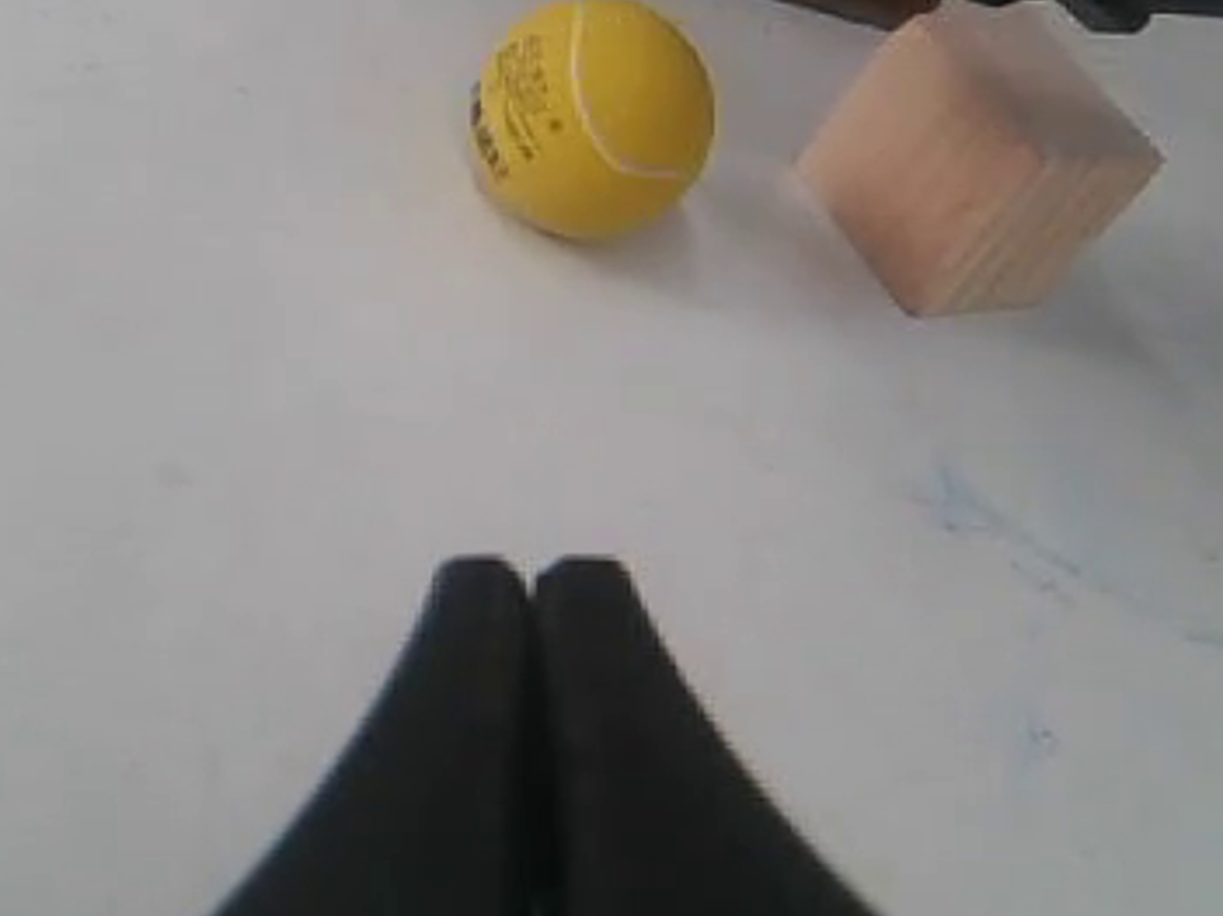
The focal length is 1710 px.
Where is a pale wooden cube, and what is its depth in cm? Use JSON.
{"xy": [970, 161], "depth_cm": 45.0}
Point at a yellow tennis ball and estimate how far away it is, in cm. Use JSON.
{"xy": [590, 109], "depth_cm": 38.3}
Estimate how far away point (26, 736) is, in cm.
25.8
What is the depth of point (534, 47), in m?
0.398
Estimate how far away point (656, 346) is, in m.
0.402
